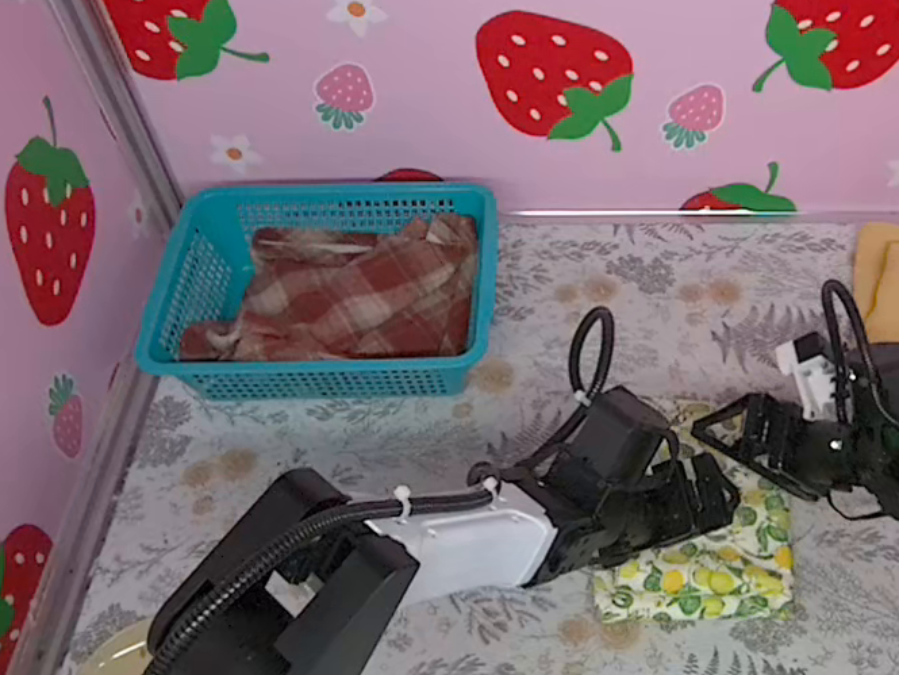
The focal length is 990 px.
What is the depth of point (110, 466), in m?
1.065
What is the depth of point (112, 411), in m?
1.113
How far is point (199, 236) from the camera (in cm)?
112.2
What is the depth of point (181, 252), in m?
1.074
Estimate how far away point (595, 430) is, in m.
0.750
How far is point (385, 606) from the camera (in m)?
0.511
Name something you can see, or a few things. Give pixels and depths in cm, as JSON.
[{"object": "red plaid skirt", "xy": [395, 292], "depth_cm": 110.7}, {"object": "teal plastic basket", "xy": [210, 252], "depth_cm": 113.4}]
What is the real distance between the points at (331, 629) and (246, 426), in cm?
61.7
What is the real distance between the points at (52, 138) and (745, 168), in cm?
76.7
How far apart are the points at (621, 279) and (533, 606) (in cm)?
42.0
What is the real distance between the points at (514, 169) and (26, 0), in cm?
53.3
